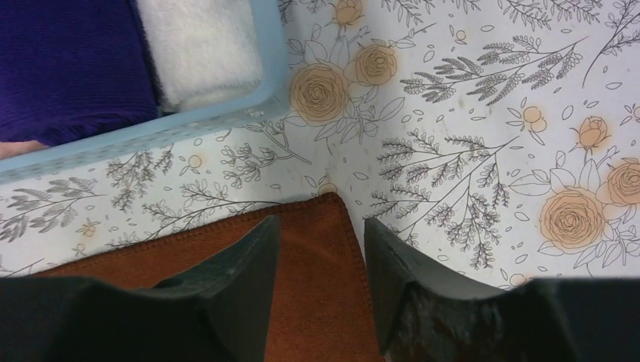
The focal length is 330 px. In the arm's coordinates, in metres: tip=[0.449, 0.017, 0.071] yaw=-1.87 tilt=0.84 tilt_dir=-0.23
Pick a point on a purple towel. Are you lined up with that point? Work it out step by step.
Purple towel: pixel (68, 59)
Where the gripper would land if it went straight down: (330, 206)
Error right in the image ≈ -0.090 m
Error up in the image ≈ 0.064 m
Image right, in the arm's axes = (cos(yaw), sin(yaw)) = (cos(-1.87), sin(-1.87)) = (-0.295, -0.956)
Image up, in the arm's axes = (-sin(yaw), cos(yaw)) = (0.956, -0.295)
Move = error right · image right + error up · image up = -0.090 · (-0.295, -0.956) + 0.064 · (0.956, -0.295) = (0.088, 0.067) m
New position = tip + move = (0.449, 0.017) + (0.088, 0.067) = (0.537, 0.084) m
Length of the move = √(0.088² + 0.067²) = 0.111 m
Lined up (within 0.02 m)? 0.111 ≥ 0.02, so no
